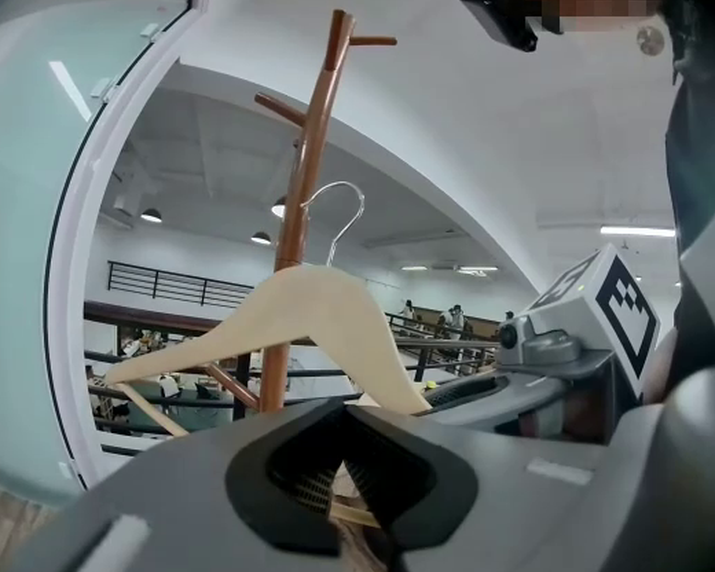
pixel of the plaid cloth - Not in view.
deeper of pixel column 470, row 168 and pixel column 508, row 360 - Pixel column 470, row 168.
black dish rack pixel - Black dish rack not found.
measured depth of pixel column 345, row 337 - 11.6 centimeters.
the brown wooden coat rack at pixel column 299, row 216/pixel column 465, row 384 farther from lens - The brown wooden coat rack at pixel column 299, row 216.
